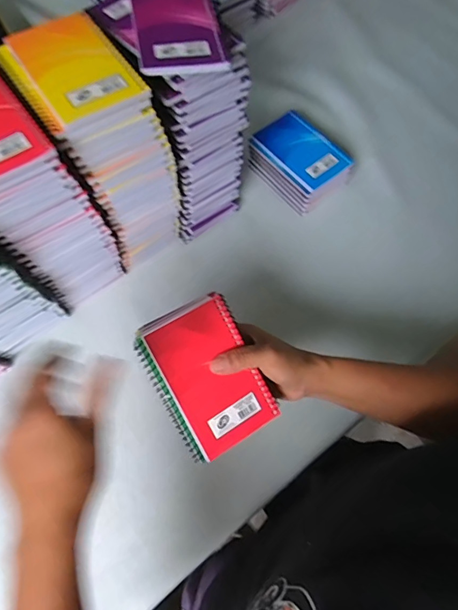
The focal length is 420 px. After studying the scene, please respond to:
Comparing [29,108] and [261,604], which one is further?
[29,108]

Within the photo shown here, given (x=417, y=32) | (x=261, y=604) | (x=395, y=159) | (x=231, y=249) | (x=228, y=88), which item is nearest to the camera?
(x=261, y=604)

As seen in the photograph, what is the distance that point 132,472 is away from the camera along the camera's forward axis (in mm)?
502

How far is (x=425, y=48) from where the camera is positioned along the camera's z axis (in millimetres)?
747

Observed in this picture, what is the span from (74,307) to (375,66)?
0.667 meters

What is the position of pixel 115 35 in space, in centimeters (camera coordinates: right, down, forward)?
(-11.0, -26.2, 39.1)

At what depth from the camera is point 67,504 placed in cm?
29.8

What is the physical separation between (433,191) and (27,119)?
59.8 centimetres

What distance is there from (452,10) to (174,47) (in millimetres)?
721

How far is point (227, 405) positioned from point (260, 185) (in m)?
0.370

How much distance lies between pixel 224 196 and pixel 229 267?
0.334ft

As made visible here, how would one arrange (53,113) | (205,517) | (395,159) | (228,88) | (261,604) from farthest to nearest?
(395,159), (205,517), (228,88), (53,113), (261,604)

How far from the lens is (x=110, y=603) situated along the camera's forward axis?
17.19 inches

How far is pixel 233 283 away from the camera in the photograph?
1.931 feet

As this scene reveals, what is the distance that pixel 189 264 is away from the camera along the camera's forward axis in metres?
0.581

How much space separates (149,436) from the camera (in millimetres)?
514

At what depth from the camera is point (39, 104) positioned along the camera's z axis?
0.352 m

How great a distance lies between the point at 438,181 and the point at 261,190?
11.75 inches

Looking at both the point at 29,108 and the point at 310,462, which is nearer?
the point at 29,108

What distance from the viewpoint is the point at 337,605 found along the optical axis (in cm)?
23.3

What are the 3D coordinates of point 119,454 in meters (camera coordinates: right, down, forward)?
(-0.130, 0.176, 0.509)

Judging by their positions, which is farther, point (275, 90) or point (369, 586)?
point (275, 90)

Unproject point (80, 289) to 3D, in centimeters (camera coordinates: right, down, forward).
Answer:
(-19.5, -2.2, 55.3)
